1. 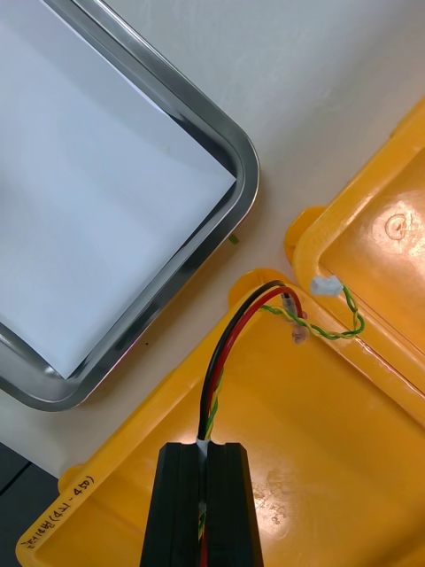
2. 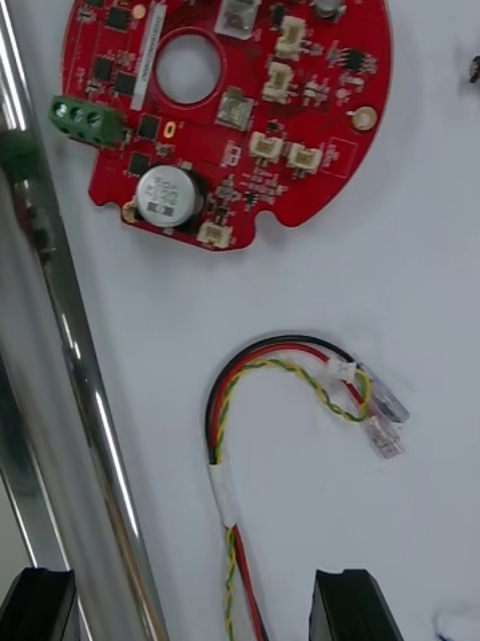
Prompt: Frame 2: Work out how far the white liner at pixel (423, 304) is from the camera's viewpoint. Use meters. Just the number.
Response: 0.171

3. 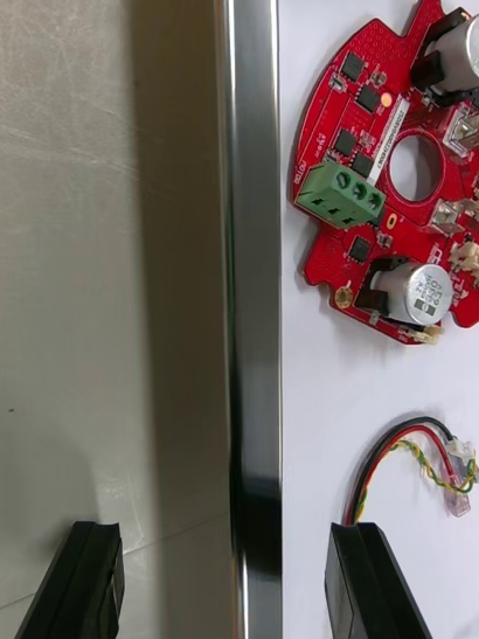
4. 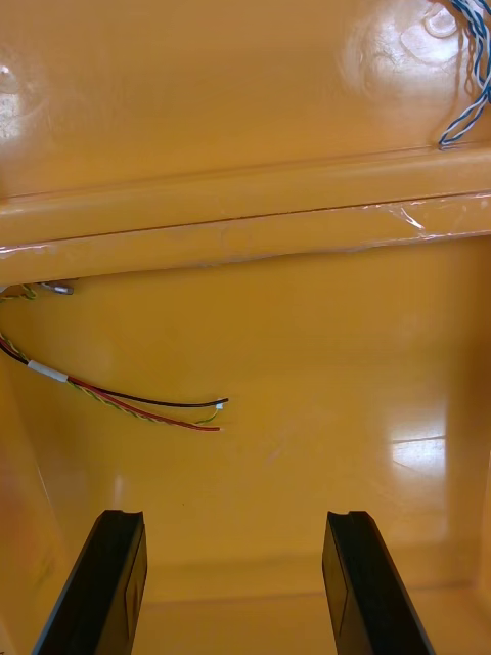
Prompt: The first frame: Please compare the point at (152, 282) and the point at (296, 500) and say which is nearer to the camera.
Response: point at (152, 282)

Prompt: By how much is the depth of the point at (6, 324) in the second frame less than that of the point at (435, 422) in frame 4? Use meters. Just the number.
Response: 0.116

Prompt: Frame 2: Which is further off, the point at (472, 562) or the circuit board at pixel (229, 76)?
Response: point at (472, 562)

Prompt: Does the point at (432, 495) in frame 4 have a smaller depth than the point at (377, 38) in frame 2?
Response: no

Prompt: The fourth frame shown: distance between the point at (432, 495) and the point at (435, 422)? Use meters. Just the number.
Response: 0.059

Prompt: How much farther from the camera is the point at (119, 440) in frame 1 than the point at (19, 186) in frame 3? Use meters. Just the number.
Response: 0.151

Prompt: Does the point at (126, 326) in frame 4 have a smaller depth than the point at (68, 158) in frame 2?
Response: no

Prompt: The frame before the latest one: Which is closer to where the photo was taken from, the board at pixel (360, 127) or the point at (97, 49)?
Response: point at (97, 49)

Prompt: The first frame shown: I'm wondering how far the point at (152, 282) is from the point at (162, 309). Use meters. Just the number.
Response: 0.025

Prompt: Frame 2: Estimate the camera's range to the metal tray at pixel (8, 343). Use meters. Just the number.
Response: 0.138

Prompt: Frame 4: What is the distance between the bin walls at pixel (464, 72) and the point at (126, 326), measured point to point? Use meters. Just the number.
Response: 0.216

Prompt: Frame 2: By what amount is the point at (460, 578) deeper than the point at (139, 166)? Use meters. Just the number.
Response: 0.041

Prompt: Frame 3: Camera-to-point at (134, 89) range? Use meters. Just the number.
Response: 0.094

